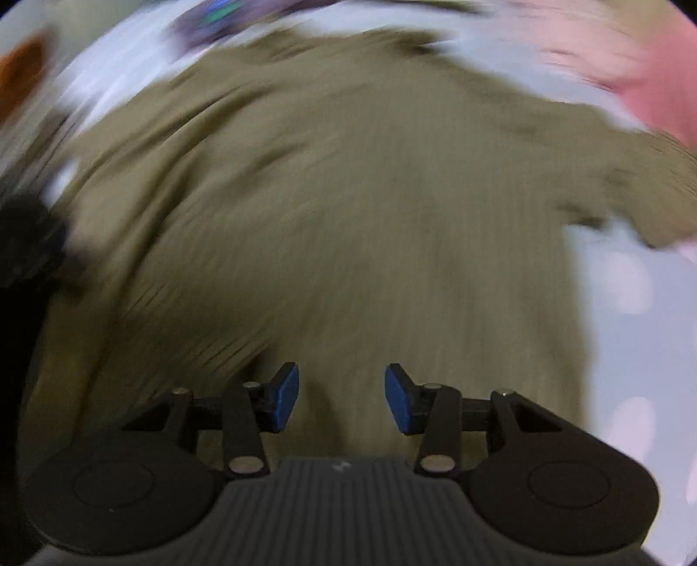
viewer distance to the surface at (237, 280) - 22.7 centimeters
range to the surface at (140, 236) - 24.0 centimeters
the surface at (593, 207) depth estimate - 24.9 centimeters
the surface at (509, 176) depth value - 26.6 centimeters
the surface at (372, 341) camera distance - 21.0 centimeters
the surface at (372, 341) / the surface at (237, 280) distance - 10.5 centimeters
